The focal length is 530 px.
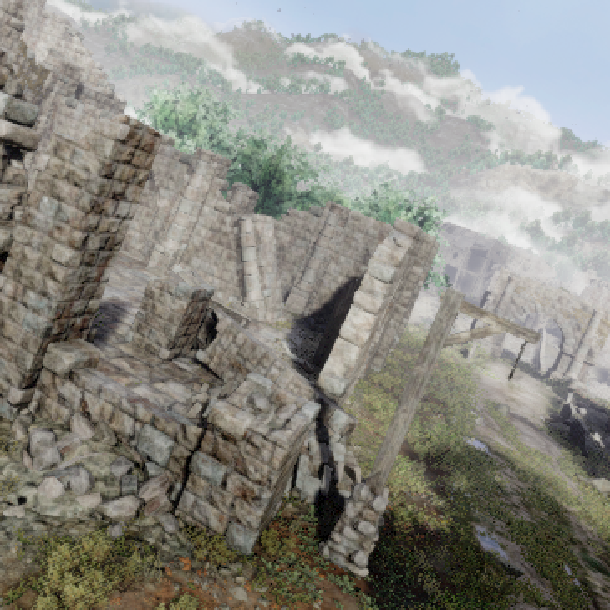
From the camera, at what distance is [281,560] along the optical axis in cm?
872

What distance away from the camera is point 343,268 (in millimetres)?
27654

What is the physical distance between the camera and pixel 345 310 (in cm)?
1921

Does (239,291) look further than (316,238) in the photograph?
No

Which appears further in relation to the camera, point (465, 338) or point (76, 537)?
point (465, 338)

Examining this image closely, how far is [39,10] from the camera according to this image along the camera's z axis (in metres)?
31.4

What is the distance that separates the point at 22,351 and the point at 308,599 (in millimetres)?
6112

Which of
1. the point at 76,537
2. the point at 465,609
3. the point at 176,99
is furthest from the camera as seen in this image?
the point at 176,99

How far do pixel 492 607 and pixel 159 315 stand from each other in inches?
374

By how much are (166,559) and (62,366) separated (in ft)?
12.3

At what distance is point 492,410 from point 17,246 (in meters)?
19.4

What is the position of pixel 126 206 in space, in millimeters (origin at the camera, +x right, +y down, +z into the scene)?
(-3394, -1900, 9781)

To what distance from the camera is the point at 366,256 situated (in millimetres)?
27282

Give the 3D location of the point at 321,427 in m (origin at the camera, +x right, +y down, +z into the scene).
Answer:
(0.35, 2.75, 13.10)

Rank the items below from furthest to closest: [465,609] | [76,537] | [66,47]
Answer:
[66,47], [465,609], [76,537]

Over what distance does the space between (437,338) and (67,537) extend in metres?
6.01

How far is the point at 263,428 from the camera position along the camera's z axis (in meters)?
8.43

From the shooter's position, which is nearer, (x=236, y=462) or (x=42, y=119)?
(x=236, y=462)

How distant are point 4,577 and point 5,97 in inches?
314

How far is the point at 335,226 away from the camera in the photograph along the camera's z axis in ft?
89.5

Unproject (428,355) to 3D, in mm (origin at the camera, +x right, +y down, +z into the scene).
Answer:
(1977, 741, 8970)

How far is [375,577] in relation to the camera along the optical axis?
9505mm

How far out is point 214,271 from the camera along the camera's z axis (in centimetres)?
2412
